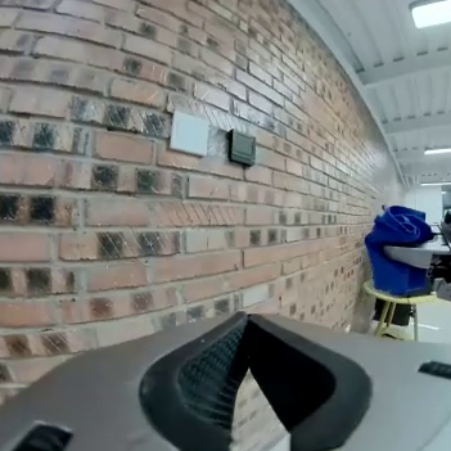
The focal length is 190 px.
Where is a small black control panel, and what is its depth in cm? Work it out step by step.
Location: (242, 147)
Edges: (241, 132), (241, 165)
Apparent span = 165 − 132 = 33 px
Actual span ≈ 9.2 cm
Depth = focal length × actual span / apparent span = 190 × 9.2 / 33 = 53.0 cm
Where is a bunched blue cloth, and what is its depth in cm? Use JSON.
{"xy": [389, 270], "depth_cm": 22.7}
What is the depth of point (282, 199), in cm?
65.9
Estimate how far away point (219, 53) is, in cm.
46.6
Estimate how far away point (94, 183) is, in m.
0.299
